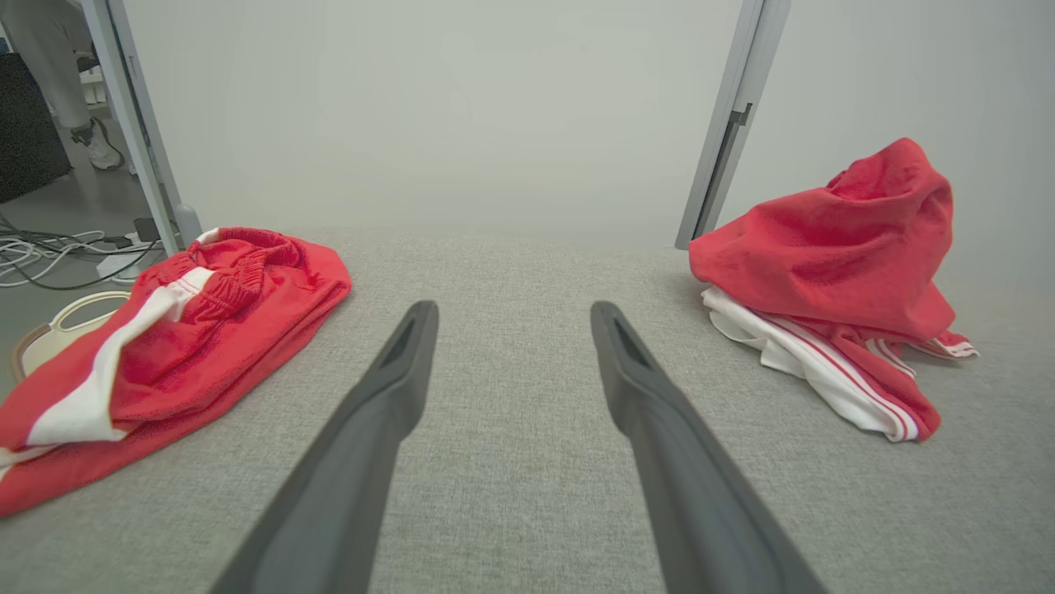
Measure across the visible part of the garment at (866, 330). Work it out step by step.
Physical size ≈ 15.9 cm
Edge pixels: (803, 192), (916, 439)
Size in the image = √((916 − 803)² + (439 − 192)²) = 272 px
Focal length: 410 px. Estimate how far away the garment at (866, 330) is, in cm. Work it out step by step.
Depth = focal length × physical size / size in the image = 410 × 15.9 / 272 = 24.0 cm
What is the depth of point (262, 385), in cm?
23.8
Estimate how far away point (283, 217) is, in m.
0.795
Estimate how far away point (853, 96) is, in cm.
61.6
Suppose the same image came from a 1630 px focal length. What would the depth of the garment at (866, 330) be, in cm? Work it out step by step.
Depth = focal length × physical size / size in the image = 1630 × 15.9 / 272 = 95.3 cm
